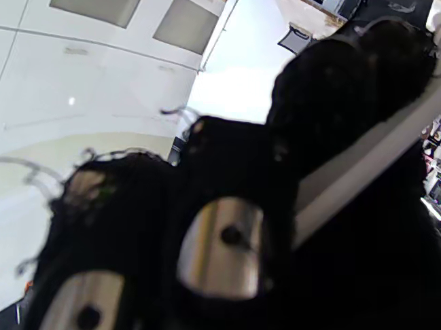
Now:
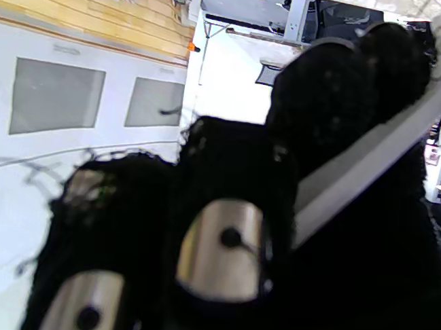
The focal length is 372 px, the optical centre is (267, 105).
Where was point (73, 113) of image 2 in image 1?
[110, 8]
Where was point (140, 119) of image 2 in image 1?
[169, 36]
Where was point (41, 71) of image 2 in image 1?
out of view
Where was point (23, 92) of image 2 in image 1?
out of view
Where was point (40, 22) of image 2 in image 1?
out of view
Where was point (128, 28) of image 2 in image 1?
out of view
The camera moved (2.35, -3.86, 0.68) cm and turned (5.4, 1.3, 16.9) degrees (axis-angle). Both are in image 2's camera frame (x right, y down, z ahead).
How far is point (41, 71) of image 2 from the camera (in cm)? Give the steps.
Same point in image 1: out of view, so can't triangulate
Depth: about 61.3 cm
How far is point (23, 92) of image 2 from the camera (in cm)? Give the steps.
Same point in image 1: out of view, so can't triangulate
Depth: about 58.1 cm
